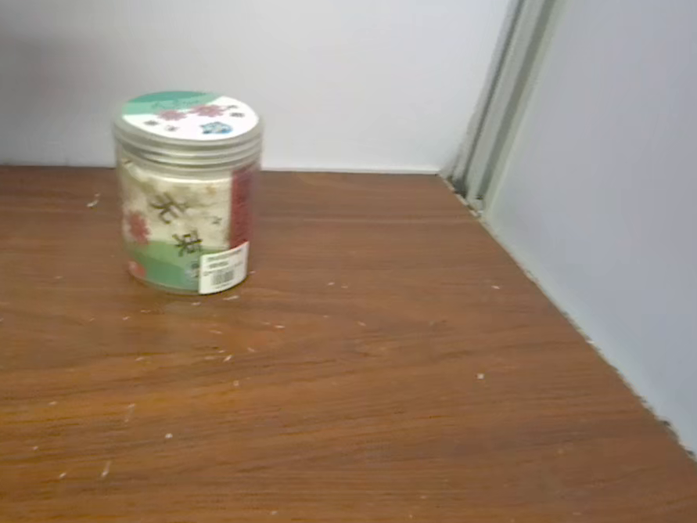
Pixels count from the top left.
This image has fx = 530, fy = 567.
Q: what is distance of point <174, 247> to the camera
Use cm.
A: Roughly 29.2 cm.
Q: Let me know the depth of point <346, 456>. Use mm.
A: The depth is 234 mm.
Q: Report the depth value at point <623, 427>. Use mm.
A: Depth: 291 mm.
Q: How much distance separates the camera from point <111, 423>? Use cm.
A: Roughly 21.9 cm from the viewpoint.
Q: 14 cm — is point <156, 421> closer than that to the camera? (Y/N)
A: N
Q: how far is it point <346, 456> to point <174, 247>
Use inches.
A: Roughly 5.7 in in a straight line.
